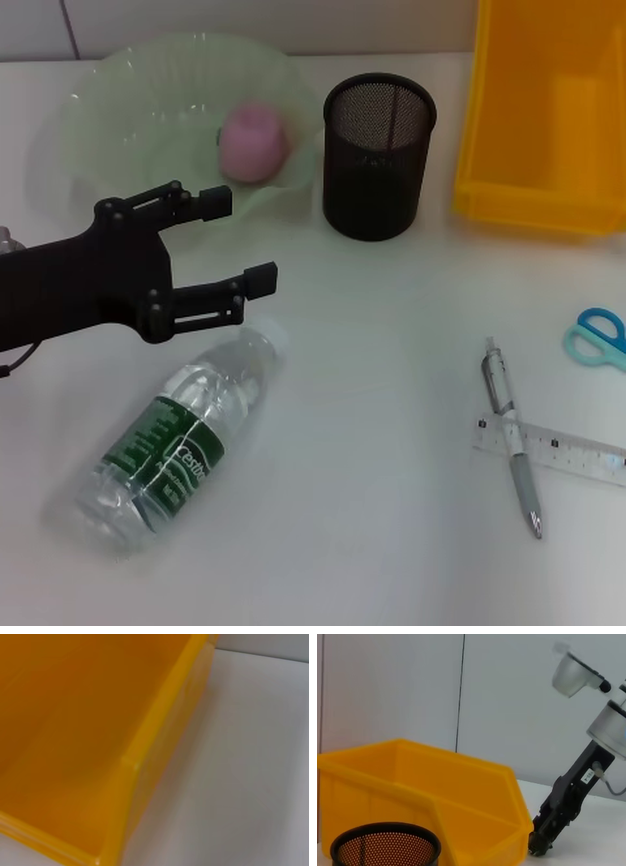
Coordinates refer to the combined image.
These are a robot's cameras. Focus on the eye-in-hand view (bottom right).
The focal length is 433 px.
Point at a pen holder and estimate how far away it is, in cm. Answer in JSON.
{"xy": [385, 848], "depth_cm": 37.3}
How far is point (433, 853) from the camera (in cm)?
34.5
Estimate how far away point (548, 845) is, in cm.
54.1
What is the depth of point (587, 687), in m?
0.81
